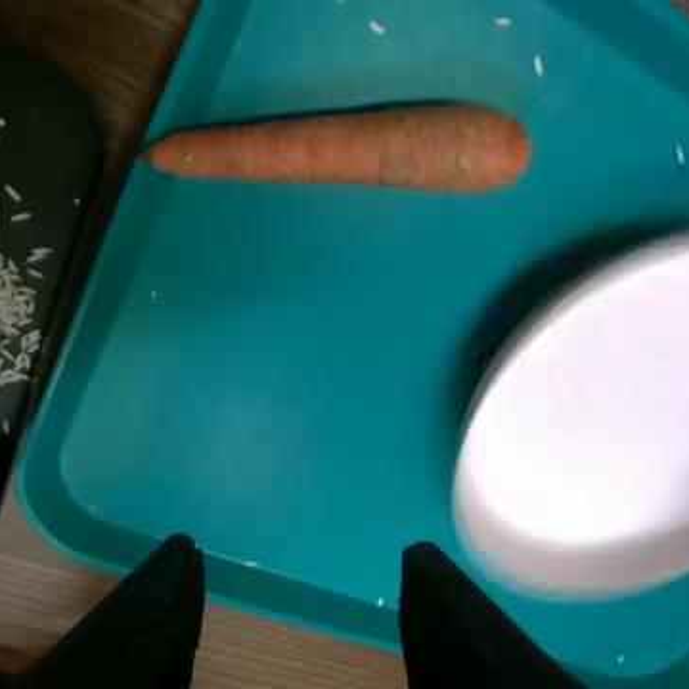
Give the sideways, vertical and forward/back distances from the fingertips to the carrot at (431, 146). Measure in centimetres. Leave out the unit. Count left and down and forward as positive. -> -4.2, -4.2, +13.8
How far must the arm move sideways so the gripper is aligned with the teal tray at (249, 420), in centimetres? Leave out the unit. Count left as positive. -> +2.3
If the end effector travels 10 centimeters straight along where it's pointed, does it stop short of the teal tray? Write 1 for yes and 0 for no. -> 1
